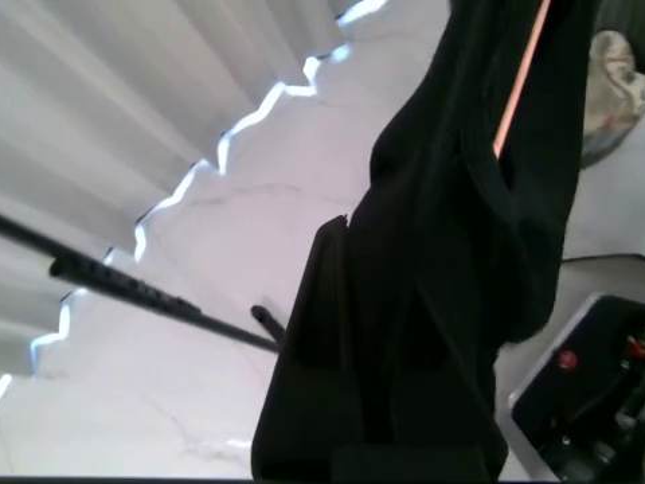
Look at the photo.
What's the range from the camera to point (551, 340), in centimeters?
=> Point (551, 340) sits about 74.4 cm away.
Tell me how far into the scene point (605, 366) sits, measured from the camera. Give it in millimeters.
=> About 732 mm.
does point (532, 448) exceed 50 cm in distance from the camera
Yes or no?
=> yes
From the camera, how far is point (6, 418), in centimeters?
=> It's 135.0 cm away.
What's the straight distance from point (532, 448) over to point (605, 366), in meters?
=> roughly 0.185 m
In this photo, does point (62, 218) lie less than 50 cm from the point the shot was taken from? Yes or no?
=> no
